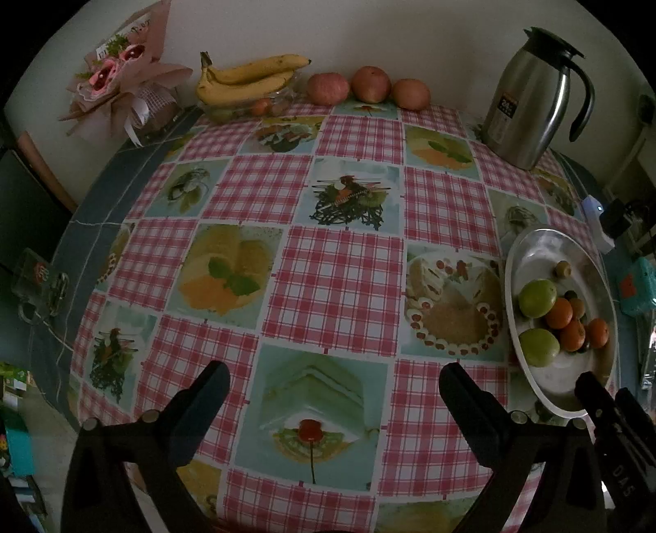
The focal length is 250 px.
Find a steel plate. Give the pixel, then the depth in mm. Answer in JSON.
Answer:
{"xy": [533, 246], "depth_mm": 236}

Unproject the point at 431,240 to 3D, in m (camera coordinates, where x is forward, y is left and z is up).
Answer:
(0.256, -0.107, 0.051)

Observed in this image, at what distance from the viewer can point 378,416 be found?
0.620 feet

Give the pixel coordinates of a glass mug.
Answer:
(39, 283)

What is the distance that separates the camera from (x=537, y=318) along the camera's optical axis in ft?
0.704

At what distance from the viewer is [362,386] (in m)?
0.201

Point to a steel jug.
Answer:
(533, 99)

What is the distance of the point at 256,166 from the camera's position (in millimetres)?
312

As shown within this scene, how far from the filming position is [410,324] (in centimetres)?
22.2

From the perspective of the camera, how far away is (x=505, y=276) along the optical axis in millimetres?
203

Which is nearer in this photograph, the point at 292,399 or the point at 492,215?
the point at 292,399

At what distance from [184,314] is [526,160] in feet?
1.828

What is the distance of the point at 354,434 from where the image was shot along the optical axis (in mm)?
183

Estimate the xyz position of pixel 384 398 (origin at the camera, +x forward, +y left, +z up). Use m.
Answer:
(0.196, -0.044, -0.094)

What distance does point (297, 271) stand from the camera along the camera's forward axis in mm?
247

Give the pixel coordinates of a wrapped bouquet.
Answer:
(119, 82)

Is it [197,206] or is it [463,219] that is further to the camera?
[197,206]

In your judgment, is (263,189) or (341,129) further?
(341,129)

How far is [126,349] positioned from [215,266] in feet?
0.494

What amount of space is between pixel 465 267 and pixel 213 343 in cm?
26.9

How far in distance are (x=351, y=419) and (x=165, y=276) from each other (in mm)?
253
